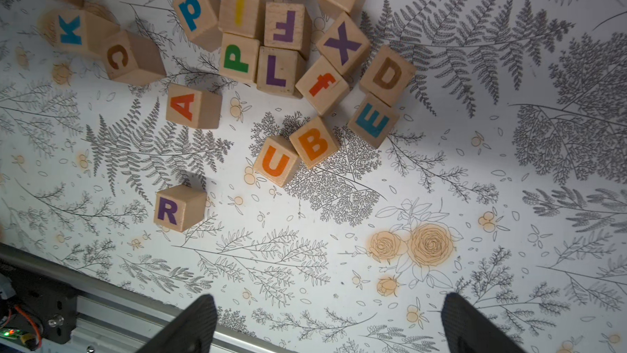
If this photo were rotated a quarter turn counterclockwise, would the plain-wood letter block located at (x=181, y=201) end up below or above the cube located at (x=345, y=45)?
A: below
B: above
A
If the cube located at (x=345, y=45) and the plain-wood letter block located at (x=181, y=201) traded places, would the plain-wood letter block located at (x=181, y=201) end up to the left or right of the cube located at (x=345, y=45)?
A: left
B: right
B
